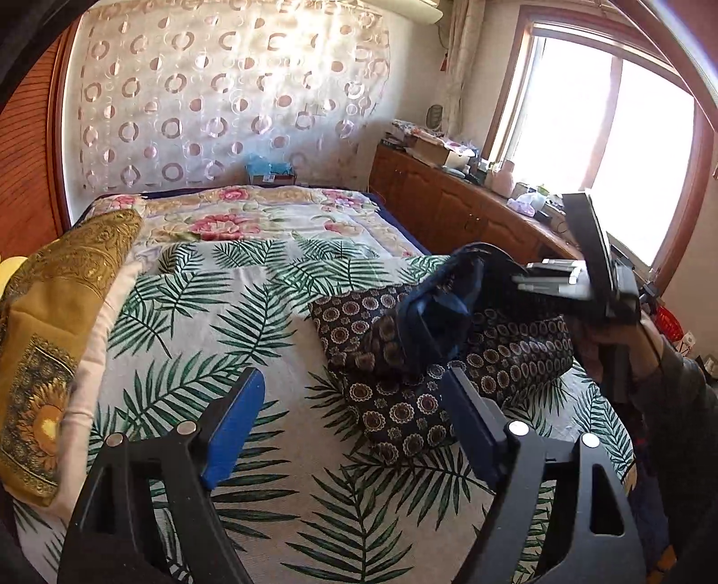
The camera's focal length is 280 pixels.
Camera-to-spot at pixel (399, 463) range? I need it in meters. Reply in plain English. Roughly 0.17m from the viewpoint.
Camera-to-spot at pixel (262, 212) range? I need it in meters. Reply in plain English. Roughly 1.06m from the viewpoint.
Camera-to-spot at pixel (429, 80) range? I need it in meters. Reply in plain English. Roughly 1.68m from the viewpoint.
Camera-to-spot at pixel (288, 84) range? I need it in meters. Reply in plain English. Roughly 1.39m from the viewpoint.
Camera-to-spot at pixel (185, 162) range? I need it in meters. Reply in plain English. Roughly 1.43m from the viewpoint.
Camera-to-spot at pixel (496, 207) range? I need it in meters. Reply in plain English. Roughly 1.25m from the viewpoint.
